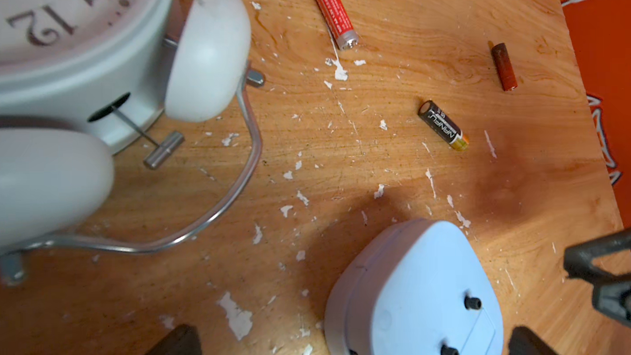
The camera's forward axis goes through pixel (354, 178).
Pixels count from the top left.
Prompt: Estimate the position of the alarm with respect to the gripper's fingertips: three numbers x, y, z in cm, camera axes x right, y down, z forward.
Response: (-7.2, -7.8, -2.3)

